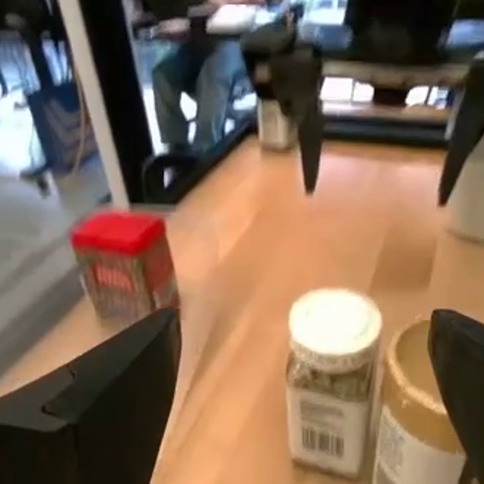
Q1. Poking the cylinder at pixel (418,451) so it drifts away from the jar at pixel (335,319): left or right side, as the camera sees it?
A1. Left

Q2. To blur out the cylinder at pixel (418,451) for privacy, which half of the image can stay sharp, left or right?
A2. Left

